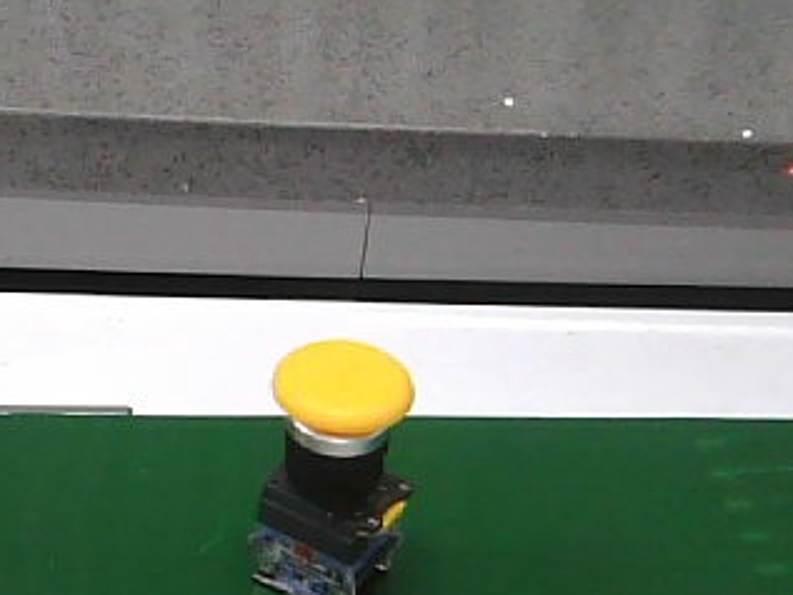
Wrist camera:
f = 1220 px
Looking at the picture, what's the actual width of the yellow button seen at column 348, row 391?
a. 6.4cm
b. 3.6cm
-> b.
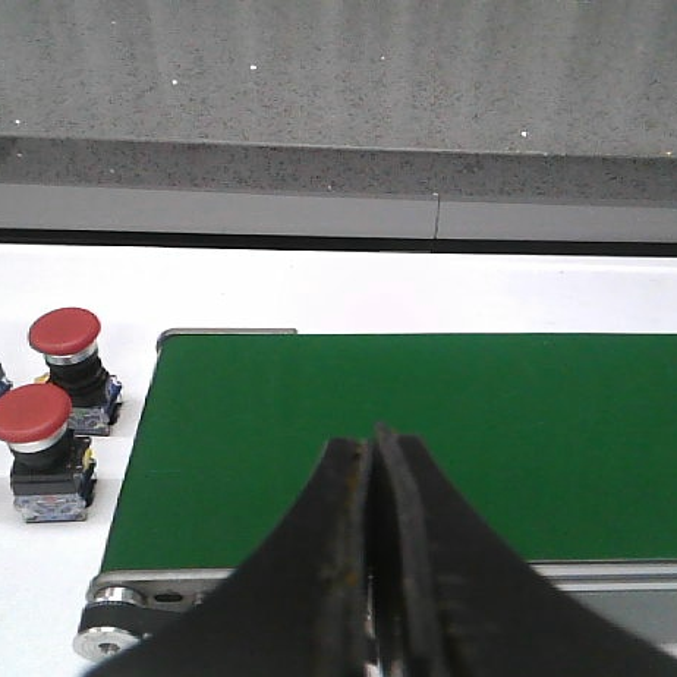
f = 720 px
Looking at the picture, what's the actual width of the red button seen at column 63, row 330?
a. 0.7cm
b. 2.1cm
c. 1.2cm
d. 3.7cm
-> d.
